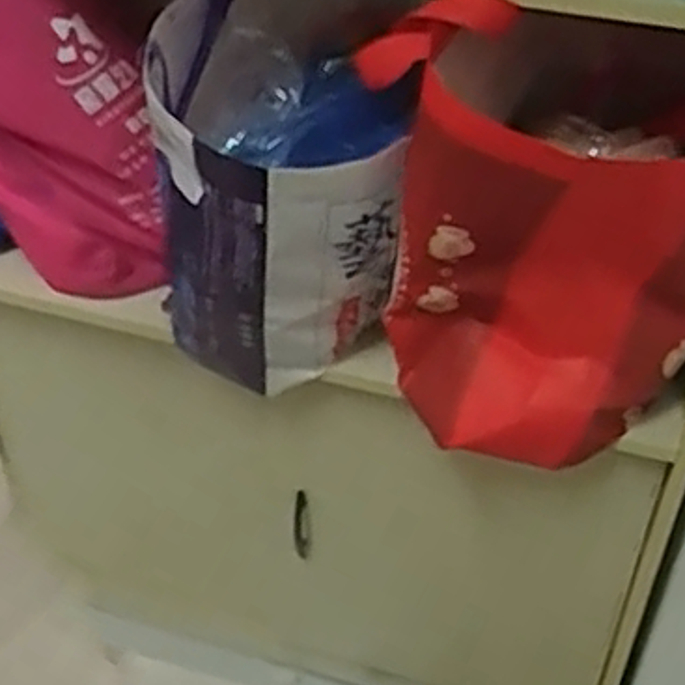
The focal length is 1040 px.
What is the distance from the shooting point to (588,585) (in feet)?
3.610

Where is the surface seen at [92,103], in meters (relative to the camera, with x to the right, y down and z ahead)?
(-0.249, -0.238, 1.058)

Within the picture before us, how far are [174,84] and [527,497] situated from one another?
0.545 metres

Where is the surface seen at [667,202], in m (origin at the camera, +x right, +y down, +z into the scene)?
(0.255, -0.110, 0.813)

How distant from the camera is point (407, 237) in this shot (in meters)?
0.888

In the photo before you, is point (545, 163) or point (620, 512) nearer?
point (545, 163)

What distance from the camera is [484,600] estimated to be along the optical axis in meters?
1.166

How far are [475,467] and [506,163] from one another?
422mm

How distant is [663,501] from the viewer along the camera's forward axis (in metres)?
0.992

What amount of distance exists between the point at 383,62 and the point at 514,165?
0.520ft

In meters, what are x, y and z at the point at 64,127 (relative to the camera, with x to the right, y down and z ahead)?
(-0.280, -0.217, 1.072)

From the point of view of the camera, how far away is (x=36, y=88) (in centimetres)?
105.7

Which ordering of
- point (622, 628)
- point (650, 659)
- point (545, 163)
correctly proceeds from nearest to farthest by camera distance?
1. point (545, 163)
2. point (650, 659)
3. point (622, 628)

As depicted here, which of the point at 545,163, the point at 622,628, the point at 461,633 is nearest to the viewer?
the point at 545,163

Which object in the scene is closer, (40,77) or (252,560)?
(40,77)

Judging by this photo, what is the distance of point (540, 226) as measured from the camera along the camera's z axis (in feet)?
2.712

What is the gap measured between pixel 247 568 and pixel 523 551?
13.82 inches

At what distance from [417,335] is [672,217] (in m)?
0.257

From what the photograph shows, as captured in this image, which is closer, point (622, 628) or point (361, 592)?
point (622, 628)

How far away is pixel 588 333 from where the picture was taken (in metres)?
0.922

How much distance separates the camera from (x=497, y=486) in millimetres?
1101

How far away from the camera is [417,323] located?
0.960 metres

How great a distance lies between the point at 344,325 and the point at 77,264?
0.303 m
